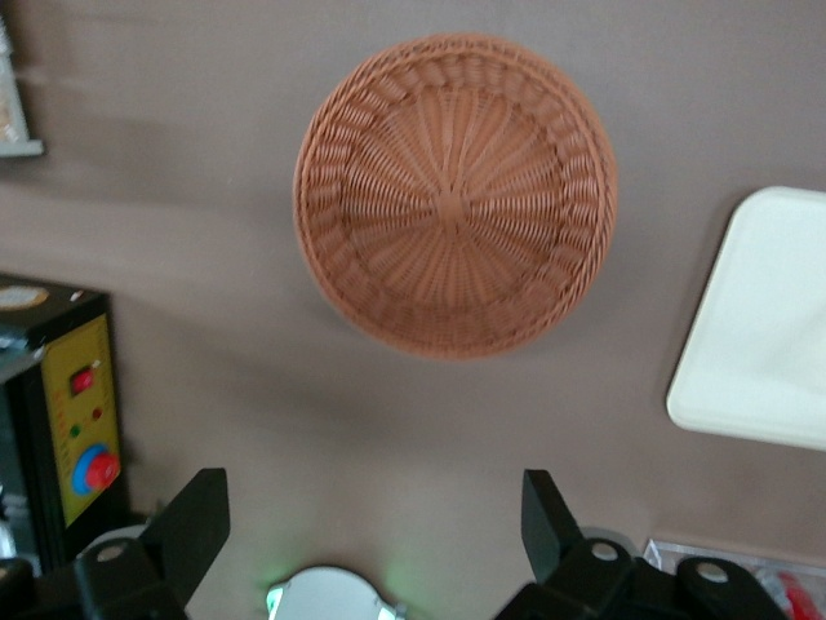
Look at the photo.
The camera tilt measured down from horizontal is 69 deg.
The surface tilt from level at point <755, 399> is 1 deg.
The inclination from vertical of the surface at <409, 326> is 28 deg.
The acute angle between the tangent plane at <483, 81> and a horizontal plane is 59 deg.
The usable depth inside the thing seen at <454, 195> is 4.7cm.
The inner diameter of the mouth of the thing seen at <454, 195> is 27.4cm.
